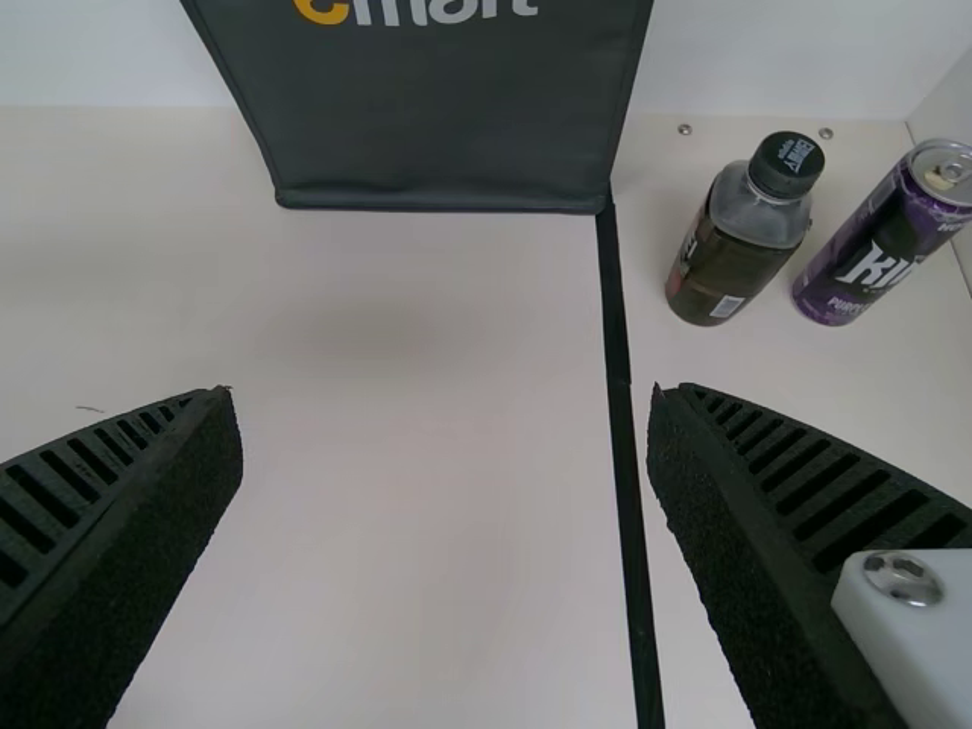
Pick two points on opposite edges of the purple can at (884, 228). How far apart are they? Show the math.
Actual size ≈ 5.5 cm
Opposite edges: (862, 202), (916, 264)
Size in pixels = √((916 − 862)² + (264 − 202)²) = 82 px
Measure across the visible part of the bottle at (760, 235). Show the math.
Actual size ≈ 6.5 cm
Opposite edges: (702, 207), (792, 251)
Size in pixels = √((792 − 702)² + (251 − 207)²) = 100 px
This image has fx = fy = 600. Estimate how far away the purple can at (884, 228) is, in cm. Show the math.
Depth = focal length × actual size / size in pixels = 600 × 5.5 / 82 = 40.2 cm
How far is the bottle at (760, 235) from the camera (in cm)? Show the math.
Depth = focal length × actual size / size in pixels = 600 × 6.5 / 100 = 39.0 cm
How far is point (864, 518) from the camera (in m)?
0.073
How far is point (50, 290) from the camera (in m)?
0.502
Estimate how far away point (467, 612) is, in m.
0.401
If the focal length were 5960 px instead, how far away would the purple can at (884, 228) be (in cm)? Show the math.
Depth = focal length × actual size / size in pixels = 5960 × 5.5 / 82 = 399.8 cm
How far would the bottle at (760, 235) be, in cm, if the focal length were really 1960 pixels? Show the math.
Depth = focal length × actual size / size in pixels = 1960 × 6.5 / 100 = 127.4 cm
